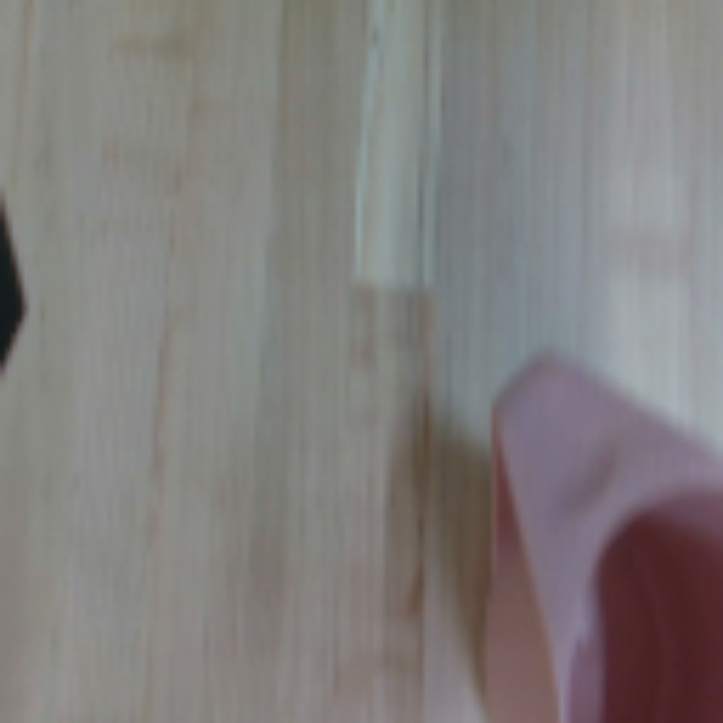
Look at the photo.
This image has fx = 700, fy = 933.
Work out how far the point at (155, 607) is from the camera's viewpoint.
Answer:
26.1 cm
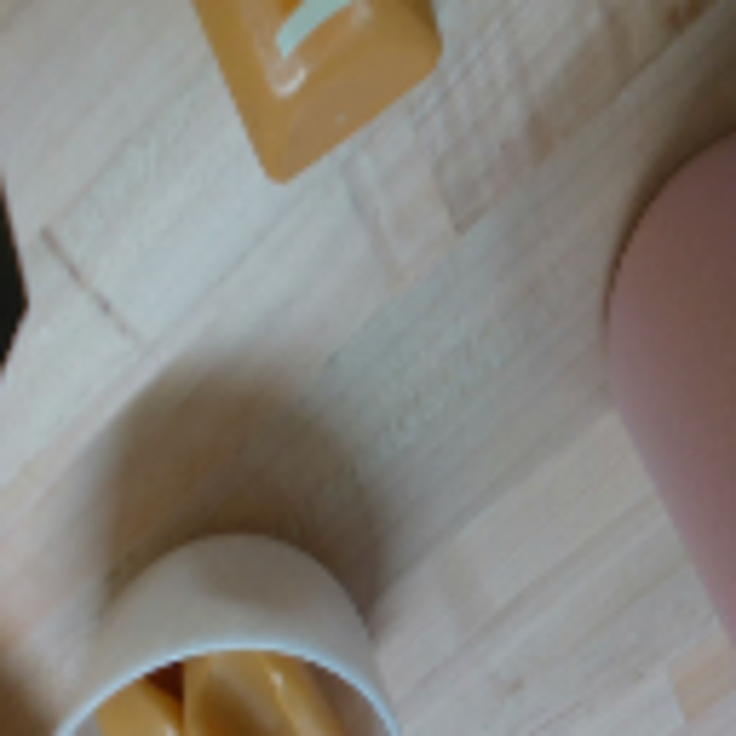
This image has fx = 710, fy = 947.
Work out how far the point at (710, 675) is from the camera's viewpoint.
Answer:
28.3 cm
